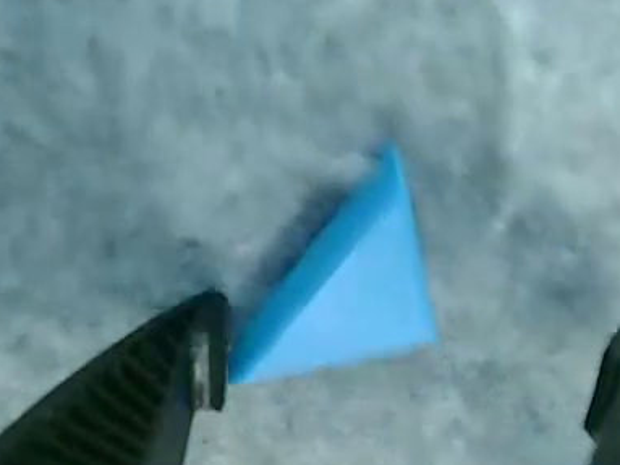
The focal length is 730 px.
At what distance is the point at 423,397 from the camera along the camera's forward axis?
0.133m

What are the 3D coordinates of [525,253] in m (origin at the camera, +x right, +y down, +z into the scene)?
(0.034, 0.003, 0.120)

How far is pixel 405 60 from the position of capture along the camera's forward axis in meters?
0.103

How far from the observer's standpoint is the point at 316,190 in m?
0.112

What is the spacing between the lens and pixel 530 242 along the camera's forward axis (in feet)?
0.391

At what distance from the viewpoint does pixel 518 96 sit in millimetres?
107

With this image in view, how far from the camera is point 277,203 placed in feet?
0.370

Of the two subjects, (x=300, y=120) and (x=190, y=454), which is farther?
(x=190, y=454)

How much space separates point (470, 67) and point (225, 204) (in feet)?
0.137

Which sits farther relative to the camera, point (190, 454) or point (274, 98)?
point (190, 454)

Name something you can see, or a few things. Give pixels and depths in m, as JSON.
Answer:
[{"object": "light blue triangle", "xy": [348, 284], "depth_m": 0.112}]

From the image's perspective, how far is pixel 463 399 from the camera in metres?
0.134

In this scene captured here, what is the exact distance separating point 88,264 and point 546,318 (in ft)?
0.250

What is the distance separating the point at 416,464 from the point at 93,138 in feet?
0.275

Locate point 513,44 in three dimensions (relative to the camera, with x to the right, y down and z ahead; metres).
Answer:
(0.029, -0.027, 0.103)

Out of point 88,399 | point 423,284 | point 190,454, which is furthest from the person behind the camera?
point 190,454

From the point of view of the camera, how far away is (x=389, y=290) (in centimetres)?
11.4

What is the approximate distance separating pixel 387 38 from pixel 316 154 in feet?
0.066
